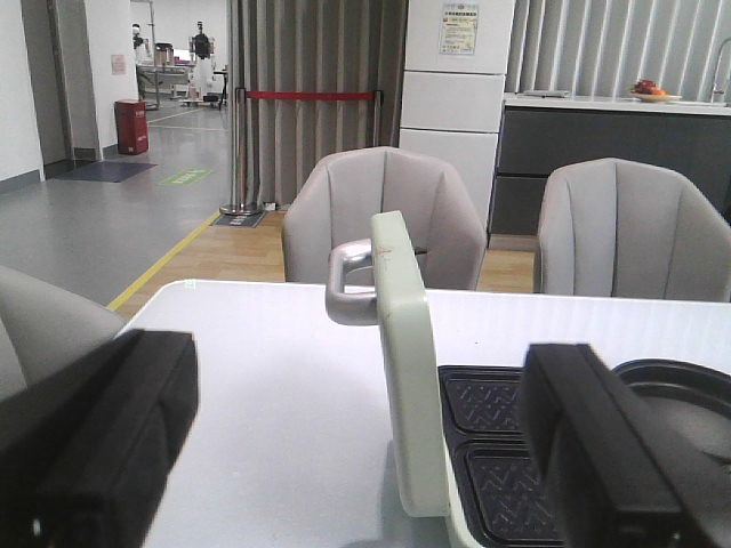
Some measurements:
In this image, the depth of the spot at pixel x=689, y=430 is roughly 54.0 cm.
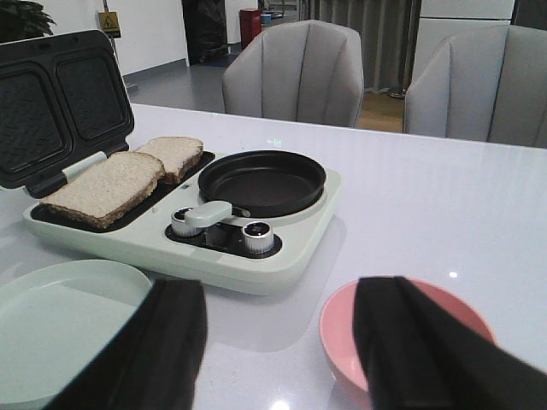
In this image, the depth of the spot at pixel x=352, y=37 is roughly 131.2 cm.
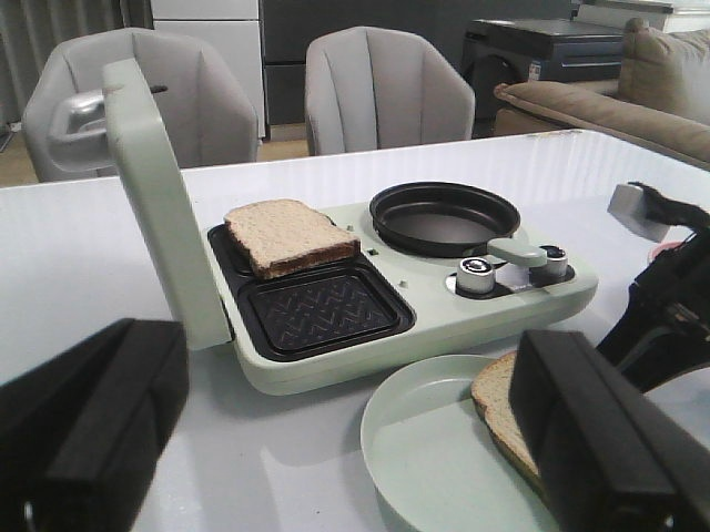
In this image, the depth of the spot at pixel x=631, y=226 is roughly 41.6 cm.
